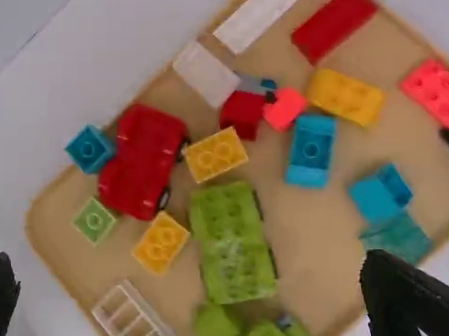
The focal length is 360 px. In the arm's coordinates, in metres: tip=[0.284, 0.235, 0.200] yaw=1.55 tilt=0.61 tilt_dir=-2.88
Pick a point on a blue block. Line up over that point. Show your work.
Blue block: pixel (311, 150)
Where the gripper would land: (237, 214)
Gap right in the image ~ 0.061 m
Gap up in the image ~ 0.052 m
Image right, in the arm's axes = (cos(yaw), sin(yaw)) = (cos(1.55), sin(1.55)) = (0.021, 1.000)
Image up, in the arm's axes = (-sin(yaw), cos(yaw)) = (-1.000, 0.021)
Move = gap right * image right + gap up * image up = 0.061 * (0.021, 1.000) + 0.052 * (-1.000, 0.021) = (-0.051, 0.062) m
Goal = tip + move = (0.284, 0.235) + (-0.051, 0.062) = (0.233, 0.297) m
Distance to move = sqrt((-0.051)**2 + 0.062**2) = 0.080 m
Already lined up (within 0.02 m)? 0.080 >= 0.02, so no
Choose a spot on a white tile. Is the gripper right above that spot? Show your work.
White tile: pixel (264, 6)
Where the gripper would land: (237, 214)
Gap right in the image ~ 0.028 m
Gap up in the image ~ 0.184 m
Image right, in the arm's axes = (cos(yaw), sin(yaw)) = (cos(1.55), sin(1.55)) = (0.021, 1.000)
Image up, in the arm's axes = (-sin(yaw), cos(yaw)) = (-1.000, 0.021)
Move = gap right * image right + gap up * image up = 0.028 * (0.021, 1.000) + 0.184 * (-1.000, 0.021) = (-0.183, 0.032) m
Goal = tip + move = (0.284, 0.235) + (-0.183, 0.032) = (0.101, 0.267) m
Distance to move = sqrt((-0.183)**2 + 0.032**2) = 0.186 m
Lined up (within 0.02 m)? 0.186 >= 0.02, so no
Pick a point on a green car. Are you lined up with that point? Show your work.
Green car: pixel (230, 240)
Where the gripper would land: (237, 214)
Gap right in the image ~ -0.007 m
Gap up in the image ~ -0.022 m
Image right, in the arm's axes = (cos(yaw), sin(yaw)) = (cos(1.55), sin(1.55)) = (0.021, 1.000)
Image up, in the arm's axes = (-sin(yaw), cos(yaw)) = (-1.000, 0.021)
Move = gap right * image right + gap up * image up = -0.007 * (0.021, 1.000) + (-0.022) * (-1.000, 0.021) = (0.022, -0.007) m
Goal = tip + move = (0.284, 0.235) + (0.022, -0.007) = (0.306, 0.228) m
Distance to move = sqrt(0.022**2 + (-0.007)**2) = 0.023 m
Lined up (within 0.02 m)? 0.023 >= 0.02, so no
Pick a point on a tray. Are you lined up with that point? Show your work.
Tray: pixel (309, 235)
Where the gripper would land: (237, 214)
Gap right in the image ~ 0.059 m
Gap up in the image ~ -0.019 m
Image right, in the arm's axes = (cos(yaw), sin(yaw)) = (cos(1.55), sin(1.55)) = (0.021, 1.000)
Image up, in the arm's axes = (-sin(yaw), cos(yaw)) = (-1.000, 0.021)
Move = gap right * image right + gap up * image up = 0.059 * (0.021, 1.000) + (-0.019) * (-1.000, 0.021) = (0.020, 0.059) m
Goal = tip + move = (0.284, 0.235) + (0.020, 0.059) = (0.304, 0.294) m
Distance to move = sqrt(0.020**2 + 0.059**2) = 0.062 m
Lined up (within 0.02 m)? 0.062 >= 0.02, so no
